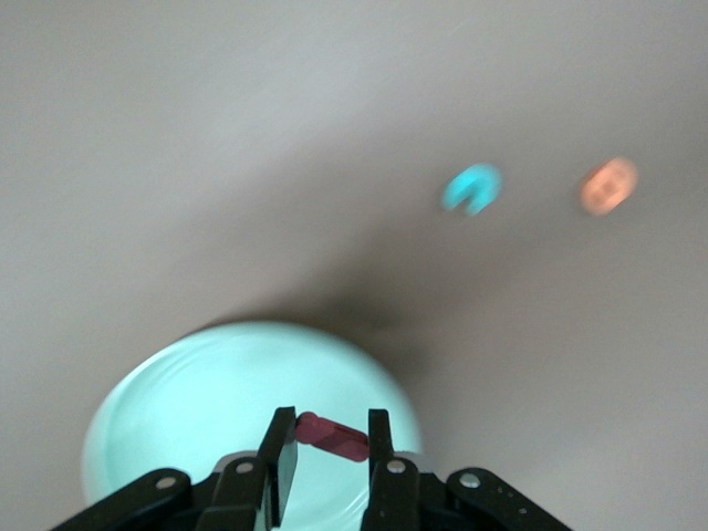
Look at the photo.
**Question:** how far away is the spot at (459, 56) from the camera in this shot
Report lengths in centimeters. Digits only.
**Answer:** 22.9

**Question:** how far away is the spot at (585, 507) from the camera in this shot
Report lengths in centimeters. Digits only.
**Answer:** 32.3

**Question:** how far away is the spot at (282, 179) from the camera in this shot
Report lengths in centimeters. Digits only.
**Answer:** 24.0

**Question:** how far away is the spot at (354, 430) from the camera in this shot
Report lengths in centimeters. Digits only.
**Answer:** 15.7

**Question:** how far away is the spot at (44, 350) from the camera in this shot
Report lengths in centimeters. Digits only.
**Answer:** 25.8

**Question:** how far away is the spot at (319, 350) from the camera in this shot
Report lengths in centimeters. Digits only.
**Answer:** 24.4

